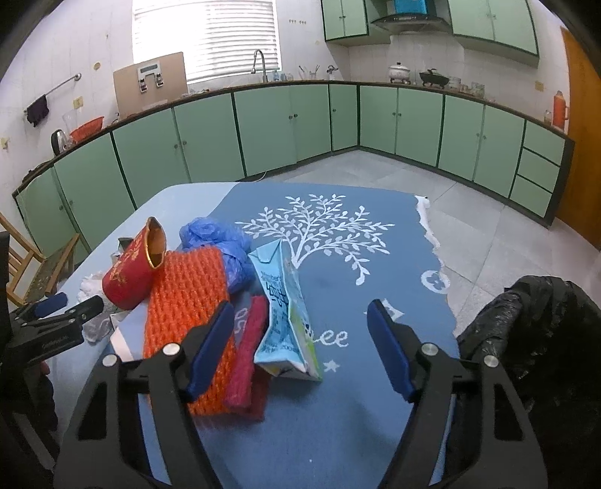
Q: Depth to the spot at pixel column 234, row 413, please. Give it in centimeters.
A: 12.5 centimeters
Q: i need the depth for the blue cloth near column 338, row 433
Give it in centimeters.
A: 11.1 centimeters
Q: Depth comparison between the spot at pixel column 163, row 253 and the spot at pixel column 217, row 402: which is farther?
A: the spot at pixel column 163, row 253
Q: the spot at pixel column 377, row 409 further than 5.2 centimeters from cam
Answer yes or no.
A: yes
Q: distance camera the spot at pixel column 270, row 376
Give it in centimeters.
A: 14.6 centimeters
